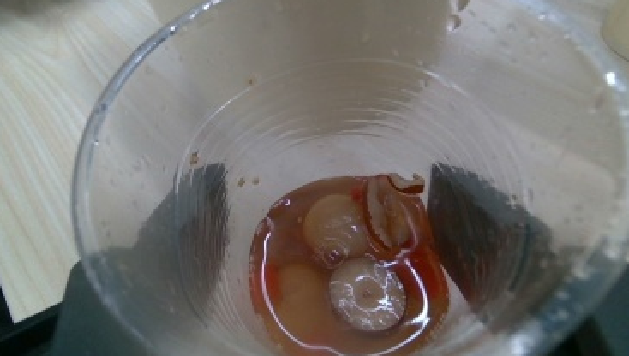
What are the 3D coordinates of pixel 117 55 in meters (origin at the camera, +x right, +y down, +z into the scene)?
(-0.124, -0.077, 0.225)

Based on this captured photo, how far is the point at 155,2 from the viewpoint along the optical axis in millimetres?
255

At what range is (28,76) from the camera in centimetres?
22.3

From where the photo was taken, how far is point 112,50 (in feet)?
0.751

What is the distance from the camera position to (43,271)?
14.8 cm

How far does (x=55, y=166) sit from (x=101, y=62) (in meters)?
0.080

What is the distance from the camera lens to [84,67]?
0.730 ft

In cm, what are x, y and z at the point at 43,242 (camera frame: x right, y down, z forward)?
(-11.8, 2.8, 15.6)

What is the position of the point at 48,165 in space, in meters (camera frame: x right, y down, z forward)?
(-0.134, -0.006, 0.180)

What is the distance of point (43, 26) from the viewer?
25.4 centimetres

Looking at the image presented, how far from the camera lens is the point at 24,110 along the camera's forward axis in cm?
20.6

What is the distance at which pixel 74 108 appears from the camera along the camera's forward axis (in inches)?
7.95

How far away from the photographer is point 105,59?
0.736 feet

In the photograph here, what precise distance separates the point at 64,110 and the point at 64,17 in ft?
0.339
